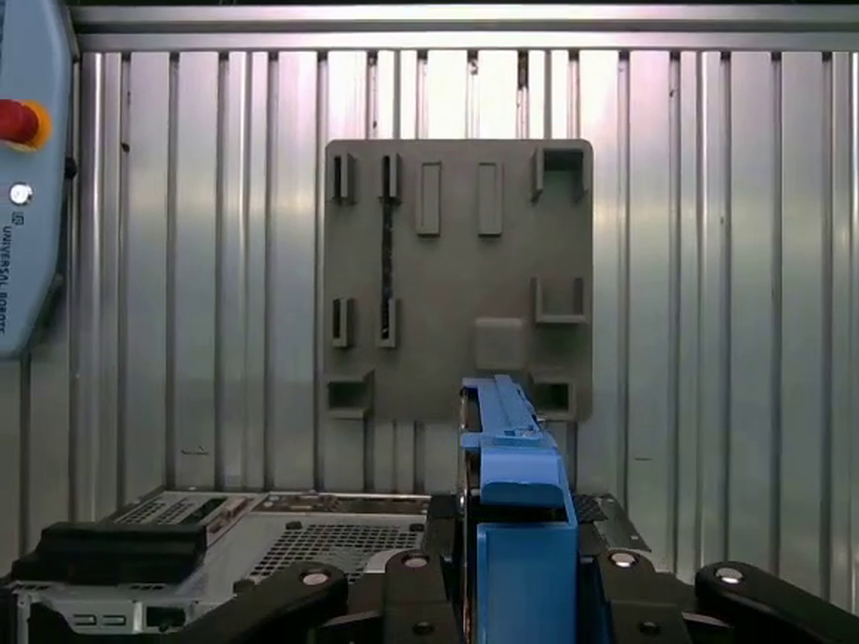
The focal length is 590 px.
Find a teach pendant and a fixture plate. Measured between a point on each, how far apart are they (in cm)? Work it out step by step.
Teach pendant: at (22, 157), depth: about 42.7 cm
Fixture plate: at (461, 276), depth: about 45.3 cm
Difference in the image plane: about 33.4 cm
Depth difference = 45.3 - 42.7 = 2.6 cm
Total distance = sqrt(difference in the image plane^2 + depth difference^2) = sqrt(33.4^2 + 2.6^2) = 33.5 cm
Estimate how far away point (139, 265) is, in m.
0.47
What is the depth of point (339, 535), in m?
0.38
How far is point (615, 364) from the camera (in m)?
0.46
